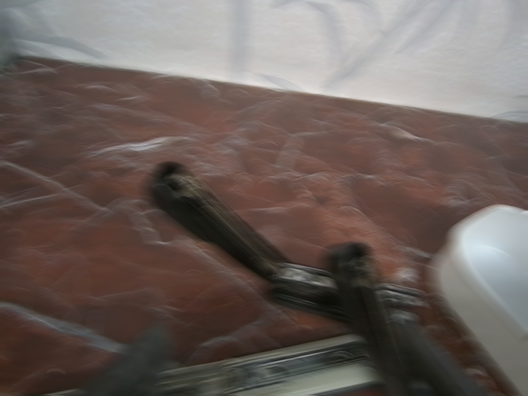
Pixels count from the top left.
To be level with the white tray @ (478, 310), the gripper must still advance 116 millimetres.
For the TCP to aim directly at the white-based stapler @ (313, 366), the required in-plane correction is 28 millimetres right and 129 millimetres down.
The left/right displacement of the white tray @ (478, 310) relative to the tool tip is 194 millimetres right.
